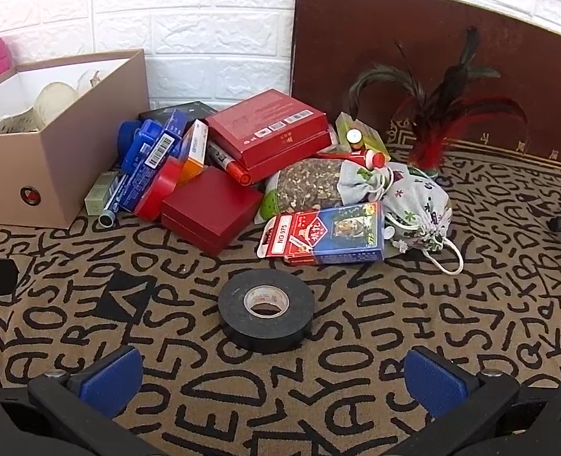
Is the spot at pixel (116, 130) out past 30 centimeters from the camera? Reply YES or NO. YES
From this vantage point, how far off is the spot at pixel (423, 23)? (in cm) ~51.3 centimeters
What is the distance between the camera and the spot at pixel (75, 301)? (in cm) ~32.5 centimeters
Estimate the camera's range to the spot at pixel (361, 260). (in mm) ~365 millimeters
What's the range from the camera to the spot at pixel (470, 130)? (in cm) ~60.3 centimeters
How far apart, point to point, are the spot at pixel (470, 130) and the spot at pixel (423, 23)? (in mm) ~196 millimeters
